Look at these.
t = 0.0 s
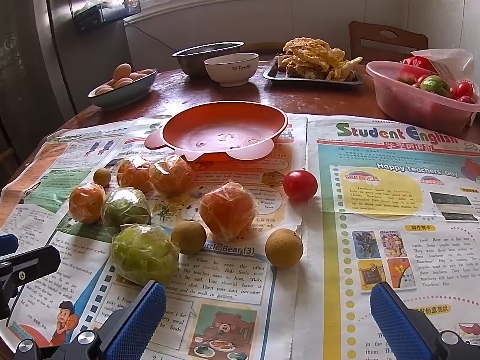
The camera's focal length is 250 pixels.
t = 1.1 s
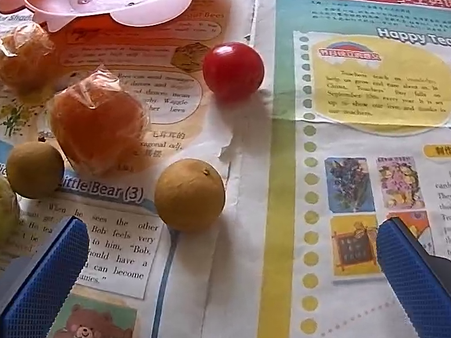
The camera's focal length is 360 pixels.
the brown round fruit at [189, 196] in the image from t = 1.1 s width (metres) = 0.03
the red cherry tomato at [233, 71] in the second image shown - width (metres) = 0.03
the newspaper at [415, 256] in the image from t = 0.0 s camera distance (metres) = 0.17
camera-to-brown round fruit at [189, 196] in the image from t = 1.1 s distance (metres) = 0.12
